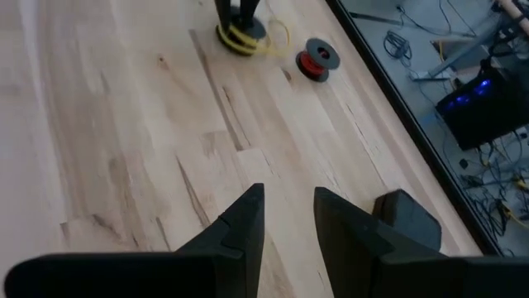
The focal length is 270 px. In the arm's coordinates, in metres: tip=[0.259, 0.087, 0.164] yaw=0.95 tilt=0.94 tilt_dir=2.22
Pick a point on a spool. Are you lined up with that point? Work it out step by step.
Spool: at (318, 59)
Where the gripper would land if it went straight down: (205, 257)
Gap right in the picture ≈ 0.140 m
Gap up in the picture ≈ 0.301 m
Picture right, in the arm's axes = (cos(yaw), sin(yaw)) = (cos(0.95), sin(0.95)) = (0.582, 0.813)
Picture up, in the arm's axes = (-sin(yaw), cos(yaw)) = (-0.813, 0.582)
Move = gap right · picture right + gap up · picture up = 0.140 · (0.582, 0.813) + 0.301 · (-0.813, 0.582) = (-0.163, 0.289) m
Target = tip + move = (0.259, 0.087) + (-0.163, 0.289) = (0.096, 0.376) m
Distance to move = √((-0.163)² + 0.289²) = 0.332 m
Lined up (within 0.02 m)? 0.332 ≥ 0.02, so no
